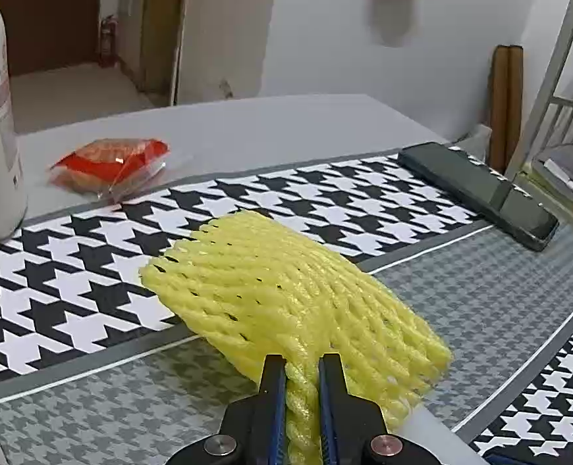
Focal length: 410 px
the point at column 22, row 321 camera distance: 17 cm
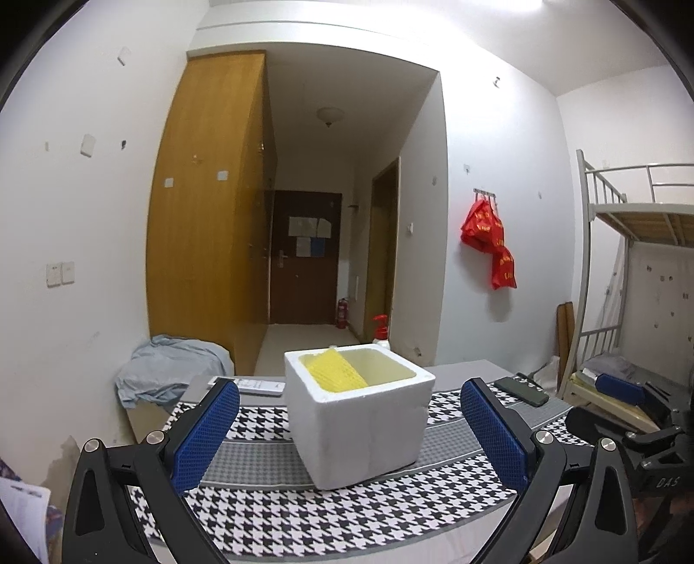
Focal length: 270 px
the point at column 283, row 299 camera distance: 402 cm
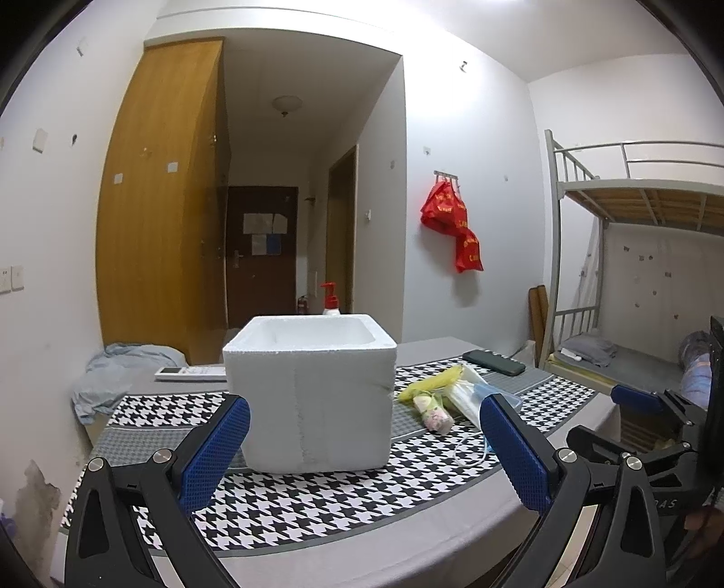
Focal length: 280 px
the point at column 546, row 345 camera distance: 140 cm
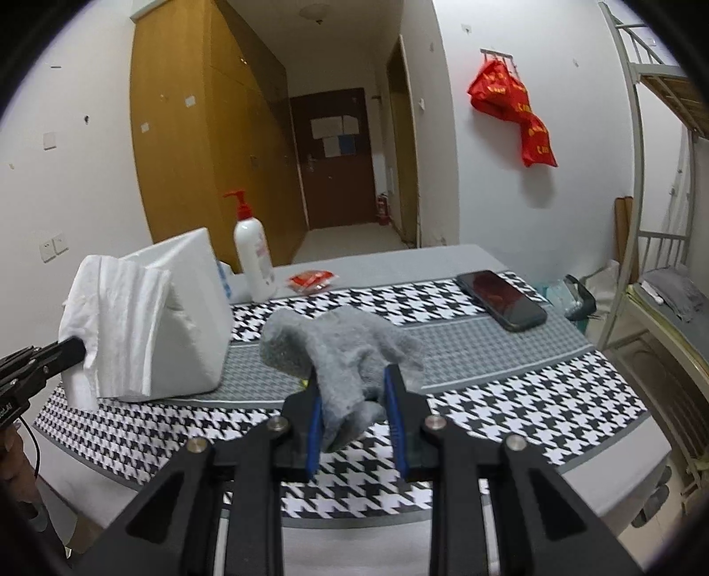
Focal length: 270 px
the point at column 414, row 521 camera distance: 14 cm
